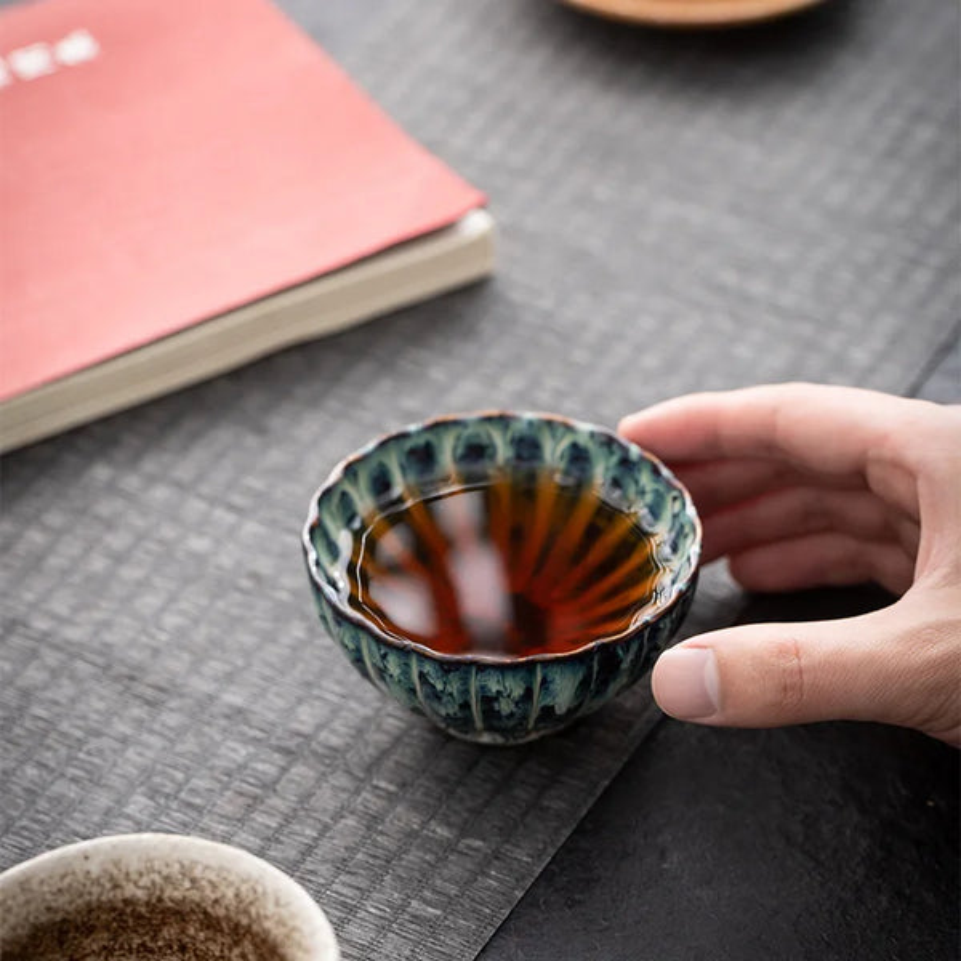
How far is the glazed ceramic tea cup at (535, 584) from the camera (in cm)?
59.6
